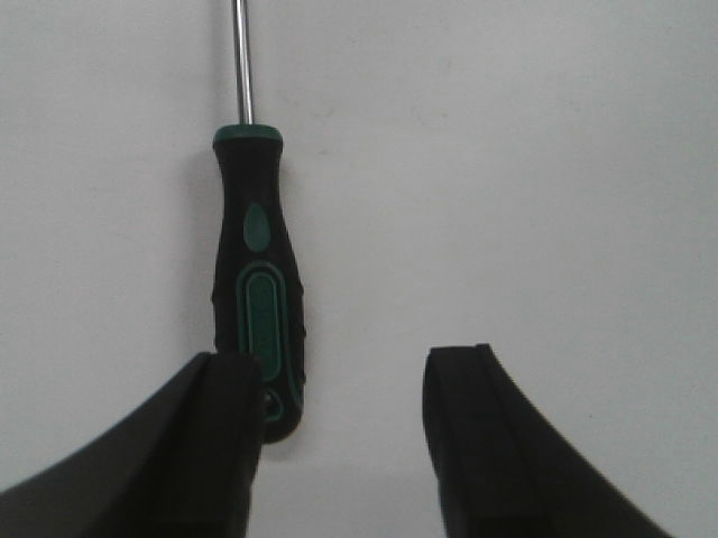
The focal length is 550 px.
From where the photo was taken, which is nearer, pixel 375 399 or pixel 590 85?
pixel 375 399

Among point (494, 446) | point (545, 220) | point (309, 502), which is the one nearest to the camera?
point (494, 446)

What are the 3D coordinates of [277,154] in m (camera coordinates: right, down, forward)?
(-0.027, -0.035, 0.212)

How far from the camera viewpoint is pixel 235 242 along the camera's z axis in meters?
0.20

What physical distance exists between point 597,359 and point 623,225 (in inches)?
2.57

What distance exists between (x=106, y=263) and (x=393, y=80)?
0.14m

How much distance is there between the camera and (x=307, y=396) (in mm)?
230

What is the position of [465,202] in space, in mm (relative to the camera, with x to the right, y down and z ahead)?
(53, -19, 251)

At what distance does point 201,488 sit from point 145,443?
10 millimetres

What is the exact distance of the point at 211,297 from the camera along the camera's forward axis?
223 mm

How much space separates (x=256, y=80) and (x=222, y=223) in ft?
0.22

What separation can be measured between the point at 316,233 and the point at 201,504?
0.548 feet

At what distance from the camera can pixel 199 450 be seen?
82mm

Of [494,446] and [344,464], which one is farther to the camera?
[344,464]

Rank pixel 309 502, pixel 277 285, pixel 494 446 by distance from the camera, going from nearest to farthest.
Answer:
pixel 494 446, pixel 277 285, pixel 309 502

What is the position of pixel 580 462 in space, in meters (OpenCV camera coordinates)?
(0.033, 0.031, 0.079)

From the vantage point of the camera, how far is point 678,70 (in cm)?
28.3

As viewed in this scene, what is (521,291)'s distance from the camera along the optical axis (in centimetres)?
25.5

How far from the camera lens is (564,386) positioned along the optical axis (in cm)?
25.9

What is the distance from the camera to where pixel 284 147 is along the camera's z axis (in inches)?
9.14

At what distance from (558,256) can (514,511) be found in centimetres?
20.8

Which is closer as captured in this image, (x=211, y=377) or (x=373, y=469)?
(x=211, y=377)

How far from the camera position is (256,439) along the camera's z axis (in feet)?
0.34
